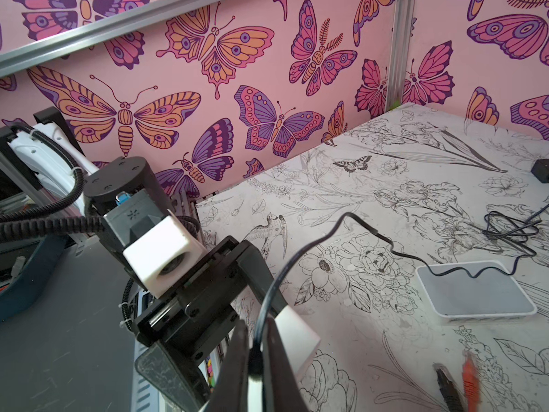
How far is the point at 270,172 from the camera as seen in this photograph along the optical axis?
63.7 centimetres

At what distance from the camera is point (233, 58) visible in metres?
0.541

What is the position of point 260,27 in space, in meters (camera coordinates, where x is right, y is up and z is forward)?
(-0.033, 0.390, 0.533)

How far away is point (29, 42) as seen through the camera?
1.260ft

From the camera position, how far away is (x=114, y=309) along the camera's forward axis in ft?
1.357

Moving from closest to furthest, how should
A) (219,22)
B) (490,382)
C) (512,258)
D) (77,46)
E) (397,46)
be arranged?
(490,382) → (512,258) → (77,46) → (219,22) → (397,46)

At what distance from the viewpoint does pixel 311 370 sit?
306 mm

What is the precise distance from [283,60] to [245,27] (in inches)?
4.71

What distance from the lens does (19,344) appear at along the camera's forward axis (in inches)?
15.61

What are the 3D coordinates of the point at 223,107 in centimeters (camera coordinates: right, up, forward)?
(-13.4, 23.9, 58.9)

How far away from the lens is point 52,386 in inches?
13.30

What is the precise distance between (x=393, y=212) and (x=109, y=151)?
0.641 meters

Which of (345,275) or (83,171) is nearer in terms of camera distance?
(83,171)

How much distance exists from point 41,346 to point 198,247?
50.1cm

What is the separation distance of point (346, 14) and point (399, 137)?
1.060 feet

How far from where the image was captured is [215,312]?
199mm

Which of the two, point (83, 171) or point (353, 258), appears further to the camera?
point (353, 258)
